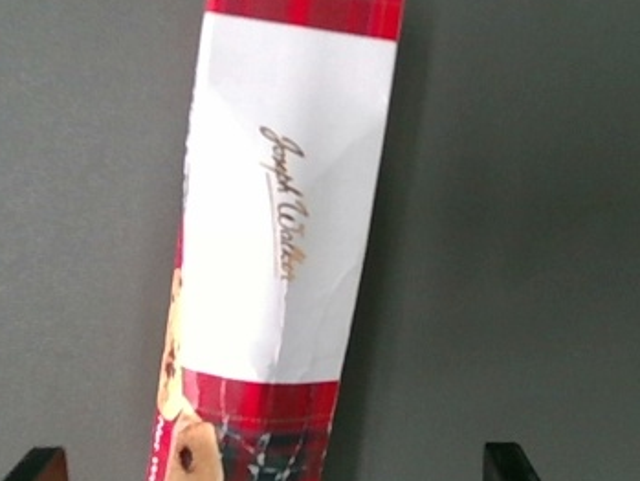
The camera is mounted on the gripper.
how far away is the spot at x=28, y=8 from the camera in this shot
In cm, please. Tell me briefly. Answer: In camera coordinates, the spot at x=28, y=8 has a depth of 22.1 centimeters.
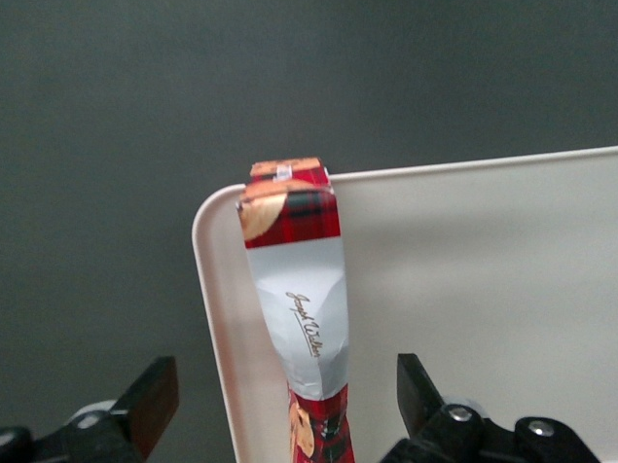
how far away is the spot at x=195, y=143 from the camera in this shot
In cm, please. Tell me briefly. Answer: In camera coordinates, the spot at x=195, y=143 has a depth of 23.6 centimeters.
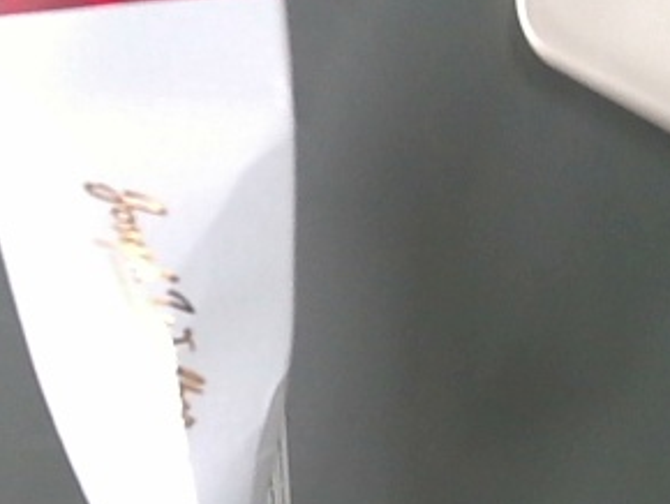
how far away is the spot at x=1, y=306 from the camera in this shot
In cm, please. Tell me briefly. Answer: In camera coordinates, the spot at x=1, y=306 has a depth of 46.5 centimeters.
